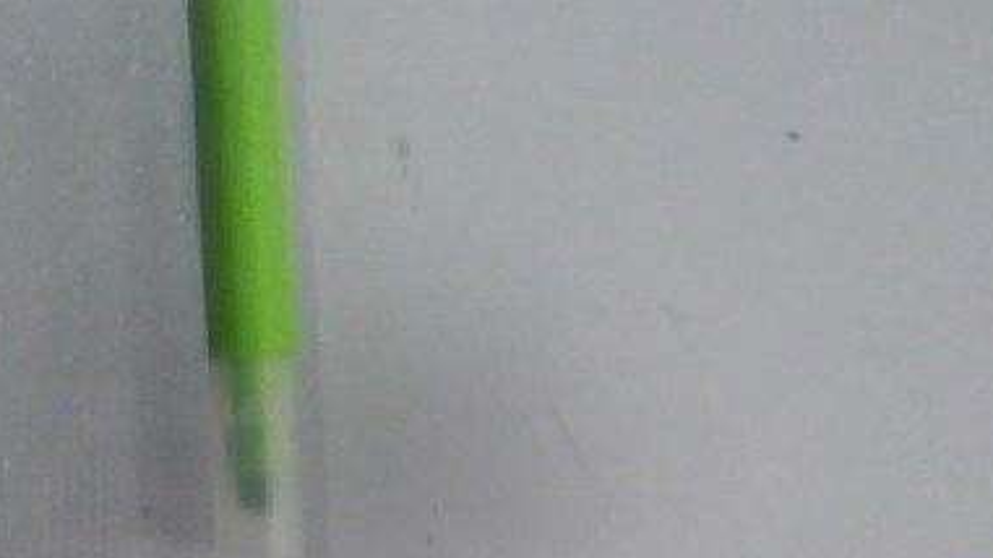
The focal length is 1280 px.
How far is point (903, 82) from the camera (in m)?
0.24
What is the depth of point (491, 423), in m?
0.24
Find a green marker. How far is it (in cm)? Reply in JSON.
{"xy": [238, 149], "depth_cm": 23.4}
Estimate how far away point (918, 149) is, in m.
0.24
